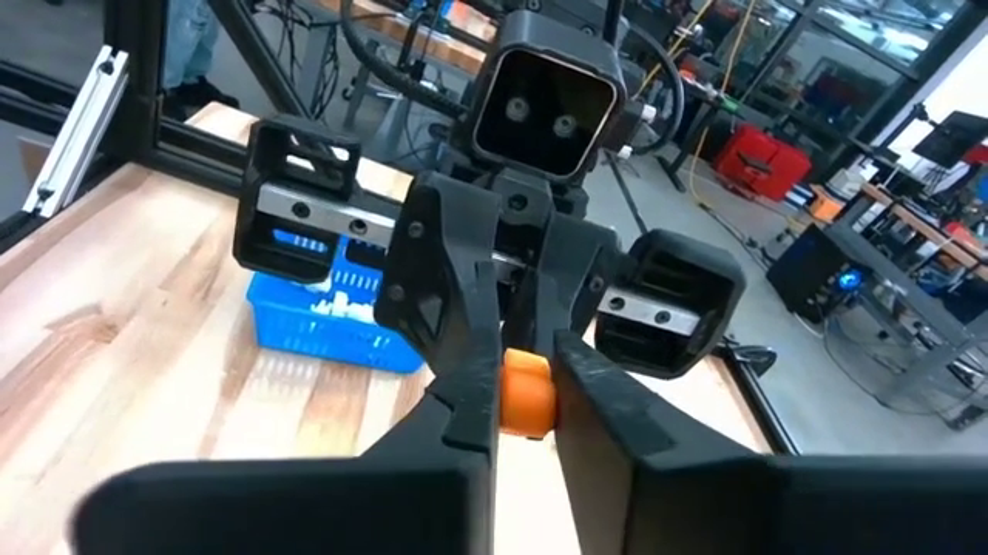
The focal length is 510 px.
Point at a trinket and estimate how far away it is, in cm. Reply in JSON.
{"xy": [527, 404], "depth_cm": 9.7}
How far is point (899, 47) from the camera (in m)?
4.339
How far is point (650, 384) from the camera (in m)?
0.557
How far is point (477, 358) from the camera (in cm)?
9.0
